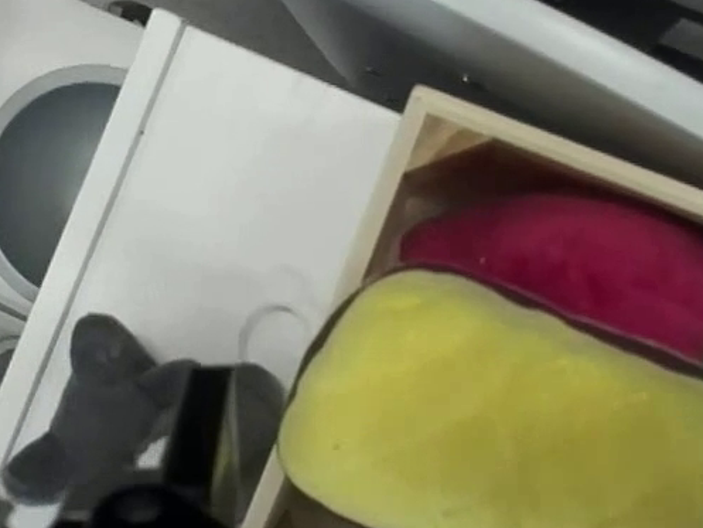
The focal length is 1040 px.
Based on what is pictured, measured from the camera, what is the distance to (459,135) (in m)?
0.210

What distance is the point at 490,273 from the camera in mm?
214

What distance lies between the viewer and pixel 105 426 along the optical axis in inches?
9.82

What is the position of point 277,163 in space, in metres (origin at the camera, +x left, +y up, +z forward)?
(0.019, 0.026, 0.273)

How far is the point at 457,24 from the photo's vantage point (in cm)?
23.2

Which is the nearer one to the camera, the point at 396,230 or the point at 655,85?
the point at 655,85

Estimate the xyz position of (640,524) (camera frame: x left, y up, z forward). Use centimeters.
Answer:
(-4.7, -4.2, 16.7)

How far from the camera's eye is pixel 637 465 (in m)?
0.168

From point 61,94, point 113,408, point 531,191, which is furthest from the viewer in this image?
point 61,94

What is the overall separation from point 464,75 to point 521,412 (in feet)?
0.511

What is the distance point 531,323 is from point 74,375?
0.130 m

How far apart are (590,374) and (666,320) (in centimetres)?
4.0

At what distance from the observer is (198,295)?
0.274 metres

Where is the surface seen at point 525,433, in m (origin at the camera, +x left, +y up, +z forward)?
(-0.028, -0.028, 0.169)

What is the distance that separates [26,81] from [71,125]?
0.040 meters

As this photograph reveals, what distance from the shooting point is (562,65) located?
8.46 inches

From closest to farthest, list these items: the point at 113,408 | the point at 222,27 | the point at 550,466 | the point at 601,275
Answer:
the point at 550,466
the point at 601,275
the point at 113,408
the point at 222,27

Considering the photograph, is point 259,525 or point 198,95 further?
point 198,95

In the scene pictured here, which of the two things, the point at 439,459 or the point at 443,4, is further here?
the point at 443,4

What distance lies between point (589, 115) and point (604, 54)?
0.029 metres

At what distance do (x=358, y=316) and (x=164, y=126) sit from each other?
0.117 meters

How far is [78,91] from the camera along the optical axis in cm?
65.2

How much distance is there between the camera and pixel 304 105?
0.273 meters
